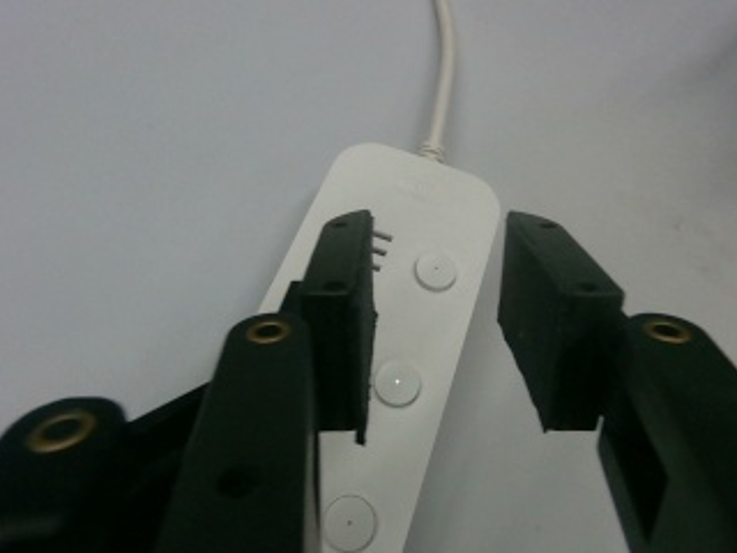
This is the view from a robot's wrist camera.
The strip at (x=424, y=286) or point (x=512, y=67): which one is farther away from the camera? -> Comparing how far the strip at (x=424, y=286) and point (x=512, y=67) are from the camera, the farther is point (x=512, y=67).
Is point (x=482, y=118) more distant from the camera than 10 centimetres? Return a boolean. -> true
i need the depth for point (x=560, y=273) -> The distance from the camera to point (x=560, y=273) is 8.3 centimetres.
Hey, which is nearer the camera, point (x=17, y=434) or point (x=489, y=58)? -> Between point (x=17, y=434) and point (x=489, y=58), the one more in the foreground is point (x=17, y=434).
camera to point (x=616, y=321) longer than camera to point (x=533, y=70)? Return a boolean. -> false
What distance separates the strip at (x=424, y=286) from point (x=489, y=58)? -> The segment joining the strip at (x=424, y=286) and point (x=489, y=58) has a length of 16.2 centimetres.
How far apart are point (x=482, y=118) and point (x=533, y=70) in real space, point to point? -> Taking depth into account, point (x=482, y=118) and point (x=533, y=70) are 4.9 centimetres apart.
